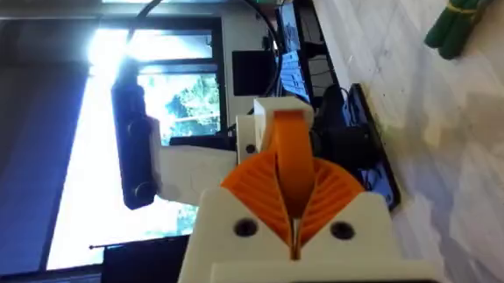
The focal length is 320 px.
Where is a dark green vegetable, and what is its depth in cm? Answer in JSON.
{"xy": [456, 24], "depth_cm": 26.2}
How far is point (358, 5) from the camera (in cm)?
52.0
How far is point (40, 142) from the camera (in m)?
2.50
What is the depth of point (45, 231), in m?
2.20
